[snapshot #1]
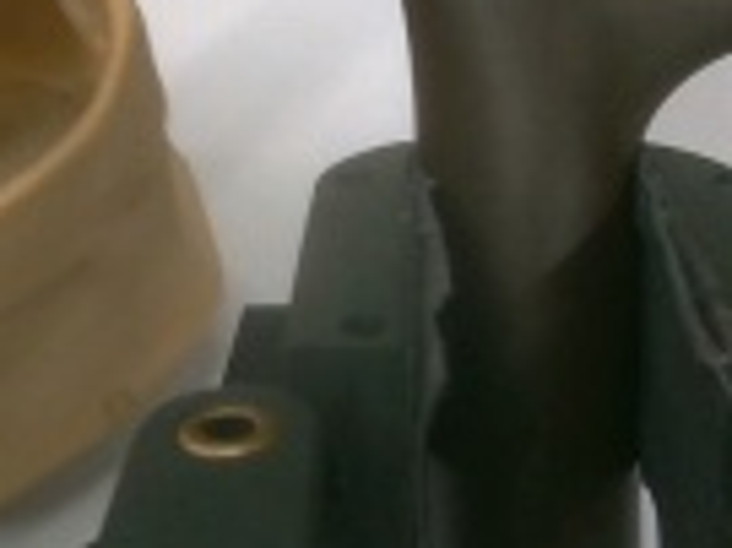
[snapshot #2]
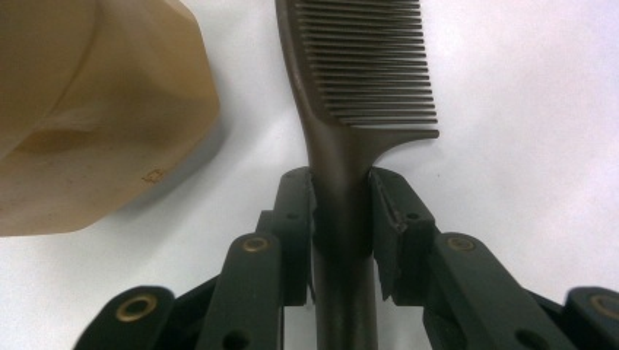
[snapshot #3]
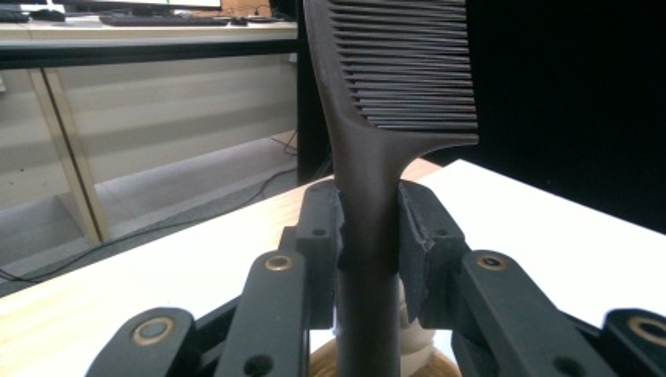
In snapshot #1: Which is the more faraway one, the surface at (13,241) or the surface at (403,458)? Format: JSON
{"value": "surface at (13,241)"}
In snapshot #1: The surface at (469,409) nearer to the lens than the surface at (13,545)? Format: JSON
{"value": true}
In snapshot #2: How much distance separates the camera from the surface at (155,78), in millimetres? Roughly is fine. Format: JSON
{"value_mm": 69}
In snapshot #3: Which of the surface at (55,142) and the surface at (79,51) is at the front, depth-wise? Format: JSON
{"value": "surface at (79,51)"}
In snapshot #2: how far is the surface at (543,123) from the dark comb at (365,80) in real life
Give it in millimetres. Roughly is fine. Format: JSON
{"value_mm": 73}
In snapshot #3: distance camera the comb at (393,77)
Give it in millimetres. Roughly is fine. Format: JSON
{"value_mm": 85}
